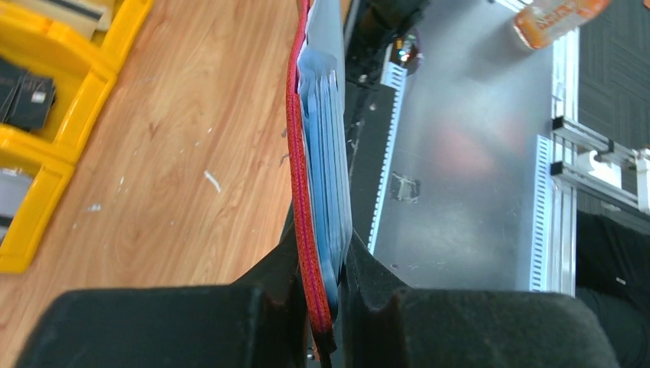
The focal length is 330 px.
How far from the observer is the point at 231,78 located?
478 mm

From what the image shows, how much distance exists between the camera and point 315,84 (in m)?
0.093

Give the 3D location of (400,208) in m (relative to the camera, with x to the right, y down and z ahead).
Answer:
(0.113, 0.035, 0.541)

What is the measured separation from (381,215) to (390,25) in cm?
28.6

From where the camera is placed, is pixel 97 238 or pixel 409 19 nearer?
pixel 97 238

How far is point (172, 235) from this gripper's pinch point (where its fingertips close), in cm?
33.2

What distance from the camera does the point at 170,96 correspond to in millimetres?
442

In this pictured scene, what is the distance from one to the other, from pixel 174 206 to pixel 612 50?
339.2 centimetres

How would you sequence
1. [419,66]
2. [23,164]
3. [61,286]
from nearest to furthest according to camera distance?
[23,164] → [61,286] → [419,66]

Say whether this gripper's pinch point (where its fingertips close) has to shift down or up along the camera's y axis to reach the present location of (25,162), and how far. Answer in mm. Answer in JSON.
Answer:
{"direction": "up", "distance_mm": 44}

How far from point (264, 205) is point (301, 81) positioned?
38.7 centimetres

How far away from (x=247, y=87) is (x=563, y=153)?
683mm

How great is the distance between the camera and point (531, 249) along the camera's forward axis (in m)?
0.635

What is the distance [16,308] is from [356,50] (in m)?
0.558

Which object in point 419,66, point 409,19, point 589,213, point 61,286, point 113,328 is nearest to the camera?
point 113,328

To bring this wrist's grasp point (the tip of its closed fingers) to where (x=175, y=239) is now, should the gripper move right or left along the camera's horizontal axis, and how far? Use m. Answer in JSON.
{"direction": "left", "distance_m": 0.194}

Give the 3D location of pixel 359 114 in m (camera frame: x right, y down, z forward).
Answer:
(0.048, -0.120, 0.545)

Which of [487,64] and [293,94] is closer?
[293,94]

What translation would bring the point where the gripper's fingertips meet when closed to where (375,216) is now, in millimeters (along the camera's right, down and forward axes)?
(71, 27, 371)

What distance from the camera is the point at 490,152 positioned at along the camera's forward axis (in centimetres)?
64.1

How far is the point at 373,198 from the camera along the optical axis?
20.67 inches

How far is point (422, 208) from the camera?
0.556 metres

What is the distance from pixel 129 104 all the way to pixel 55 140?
9.9 centimetres

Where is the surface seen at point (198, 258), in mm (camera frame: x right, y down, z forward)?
(-169, 90, 419)

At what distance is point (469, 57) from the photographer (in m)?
0.672

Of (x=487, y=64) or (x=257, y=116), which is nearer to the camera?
(x=257, y=116)

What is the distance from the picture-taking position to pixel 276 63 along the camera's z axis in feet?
1.669
